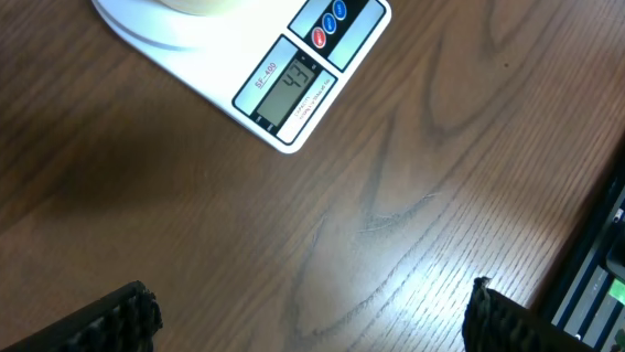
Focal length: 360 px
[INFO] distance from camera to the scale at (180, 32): 253 mm
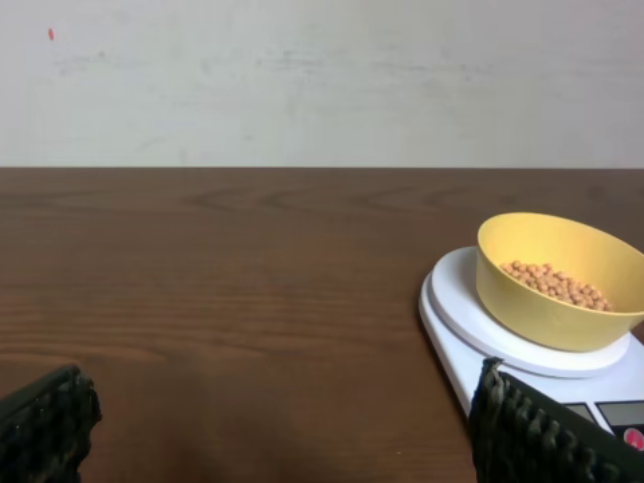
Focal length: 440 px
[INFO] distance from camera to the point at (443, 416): 291 mm
